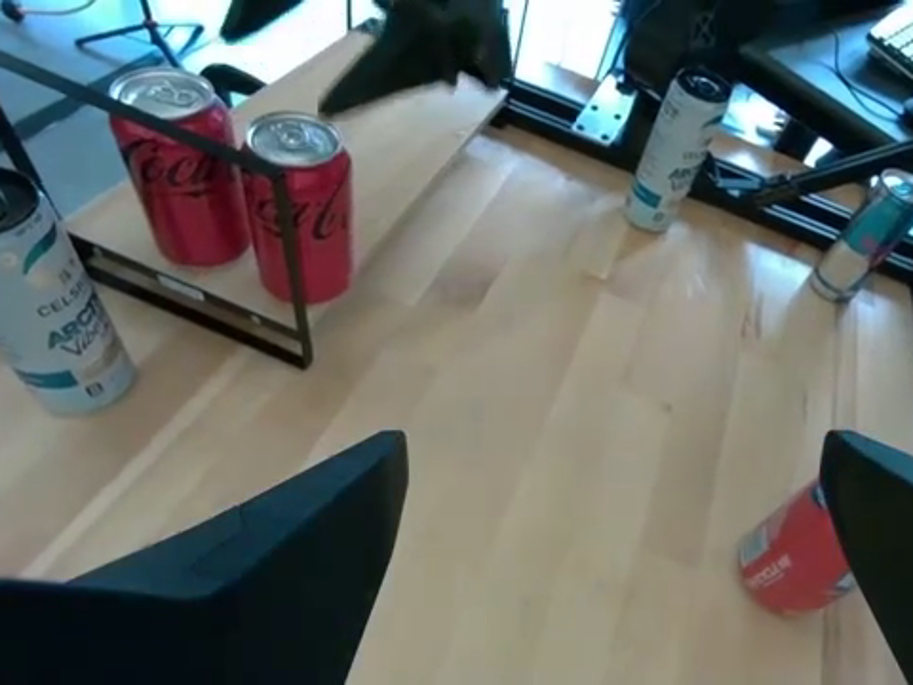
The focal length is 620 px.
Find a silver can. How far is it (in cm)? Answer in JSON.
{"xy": [898, 200], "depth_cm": 56.7}
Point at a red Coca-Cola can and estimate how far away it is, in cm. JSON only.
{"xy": [189, 183], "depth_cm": 38.0}
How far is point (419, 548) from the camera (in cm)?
40.0
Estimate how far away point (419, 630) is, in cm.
36.9
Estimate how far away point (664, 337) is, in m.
0.57
